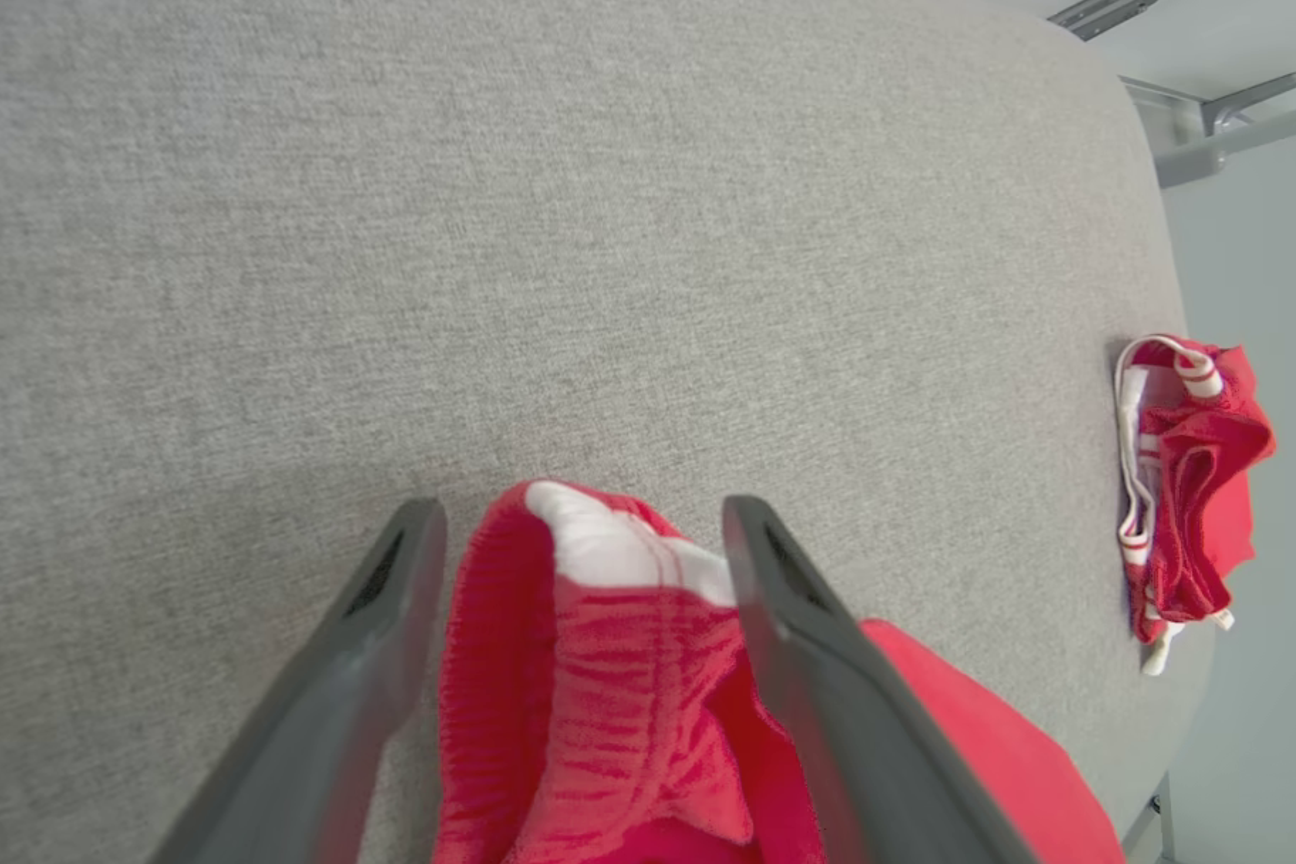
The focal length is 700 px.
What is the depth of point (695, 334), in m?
0.197
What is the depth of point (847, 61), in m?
0.266
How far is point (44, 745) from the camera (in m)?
0.109
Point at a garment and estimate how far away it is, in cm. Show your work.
Position in the image: (1192, 418)
Edge pixels: (1194, 342), (1197, 619)
Size in pixels = sqrt((1197 - 1194)**2 + (619 - 342)**2) = 277 px
True size ~ 13.7 cm
Distance = focal length * true size / size in pixels = 700 * 13.7 / 277 = 34.6 cm
